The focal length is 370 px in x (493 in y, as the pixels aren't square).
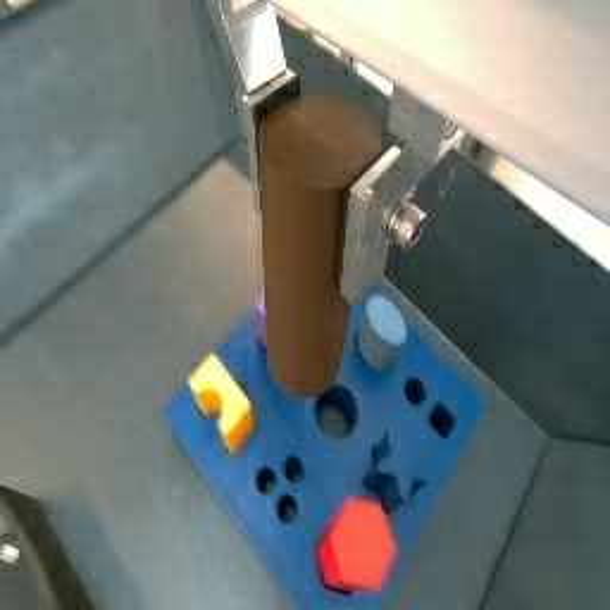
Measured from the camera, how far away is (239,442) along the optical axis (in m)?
0.344

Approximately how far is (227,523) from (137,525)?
89 millimetres

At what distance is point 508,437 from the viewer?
41.3 centimetres

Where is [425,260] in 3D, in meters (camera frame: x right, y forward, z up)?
(0.151, 0.441, 0.039)

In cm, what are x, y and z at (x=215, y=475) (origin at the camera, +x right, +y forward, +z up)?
(-7.5, 33.9, -11.7)

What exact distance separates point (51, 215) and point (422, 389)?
1.500 feet

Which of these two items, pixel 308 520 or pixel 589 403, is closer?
pixel 308 520

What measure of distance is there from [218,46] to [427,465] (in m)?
0.497

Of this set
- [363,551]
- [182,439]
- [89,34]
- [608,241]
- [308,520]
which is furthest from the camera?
[89,34]

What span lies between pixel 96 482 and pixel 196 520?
10.9 cm

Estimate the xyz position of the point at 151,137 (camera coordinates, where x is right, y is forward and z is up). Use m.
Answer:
(-0.200, 0.504, 0.172)

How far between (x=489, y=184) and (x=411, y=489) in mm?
229

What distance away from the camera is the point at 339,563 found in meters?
0.225

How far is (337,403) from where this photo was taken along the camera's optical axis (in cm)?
40.5

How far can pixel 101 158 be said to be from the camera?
0.472 m

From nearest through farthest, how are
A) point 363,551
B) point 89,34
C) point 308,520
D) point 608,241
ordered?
point 363,551, point 308,520, point 608,241, point 89,34

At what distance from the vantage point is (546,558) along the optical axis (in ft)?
1.112

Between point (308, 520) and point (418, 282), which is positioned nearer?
point (308, 520)

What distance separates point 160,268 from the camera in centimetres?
48.0

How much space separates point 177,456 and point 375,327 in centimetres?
23.0

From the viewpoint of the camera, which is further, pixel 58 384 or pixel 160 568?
pixel 58 384

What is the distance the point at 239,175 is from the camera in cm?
54.5

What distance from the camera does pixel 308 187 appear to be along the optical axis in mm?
108
